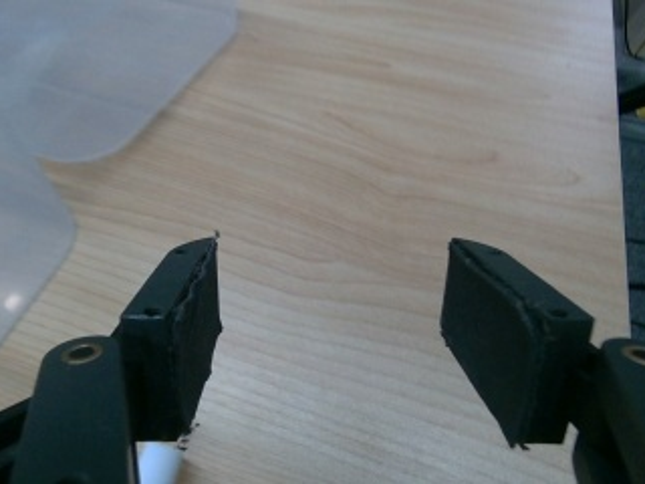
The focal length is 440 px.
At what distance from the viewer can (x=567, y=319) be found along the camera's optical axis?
0.07 meters

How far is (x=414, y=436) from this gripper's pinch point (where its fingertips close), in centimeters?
9.0

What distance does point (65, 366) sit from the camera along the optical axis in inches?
2.48

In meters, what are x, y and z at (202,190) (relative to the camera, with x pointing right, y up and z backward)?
(-0.063, 0.027, -0.225)

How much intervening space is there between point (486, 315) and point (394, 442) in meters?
0.10

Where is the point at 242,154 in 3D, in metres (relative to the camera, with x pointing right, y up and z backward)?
(-0.044, 0.048, -0.240)

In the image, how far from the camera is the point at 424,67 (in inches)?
11.30

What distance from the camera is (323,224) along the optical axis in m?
0.22

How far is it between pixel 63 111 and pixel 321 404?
226 mm

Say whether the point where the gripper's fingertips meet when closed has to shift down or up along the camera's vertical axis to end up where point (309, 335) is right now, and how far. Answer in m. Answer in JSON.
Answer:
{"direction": "down", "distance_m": 0.033}

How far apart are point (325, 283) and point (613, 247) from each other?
13.9 cm

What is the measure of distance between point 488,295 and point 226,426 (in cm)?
11.9

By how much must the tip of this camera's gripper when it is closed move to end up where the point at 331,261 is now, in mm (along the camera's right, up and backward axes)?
(3, -2, -92)

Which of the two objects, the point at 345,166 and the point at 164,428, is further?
the point at 345,166

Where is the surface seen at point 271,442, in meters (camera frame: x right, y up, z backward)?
(-0.019, -0.074, -0.161)

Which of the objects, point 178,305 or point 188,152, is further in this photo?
point 188,152

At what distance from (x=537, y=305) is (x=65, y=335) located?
7.14 inches

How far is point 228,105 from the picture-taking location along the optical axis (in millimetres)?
261

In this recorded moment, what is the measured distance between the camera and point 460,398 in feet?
0.57

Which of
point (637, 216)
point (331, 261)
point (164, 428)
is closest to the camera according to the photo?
point (164, 428)

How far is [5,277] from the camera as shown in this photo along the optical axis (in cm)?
19.0

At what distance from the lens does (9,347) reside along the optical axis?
0.18 m

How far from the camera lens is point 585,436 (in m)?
0.07

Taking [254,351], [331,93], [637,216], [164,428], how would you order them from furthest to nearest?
1. [637,216]
2. [331,93]
3. [254,351]
4. [164,428]

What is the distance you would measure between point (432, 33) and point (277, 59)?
111 millimetres

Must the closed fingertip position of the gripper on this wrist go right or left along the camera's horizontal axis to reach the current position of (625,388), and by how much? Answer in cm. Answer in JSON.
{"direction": "right", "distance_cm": 4.0}

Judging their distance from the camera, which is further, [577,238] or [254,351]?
[577,238]
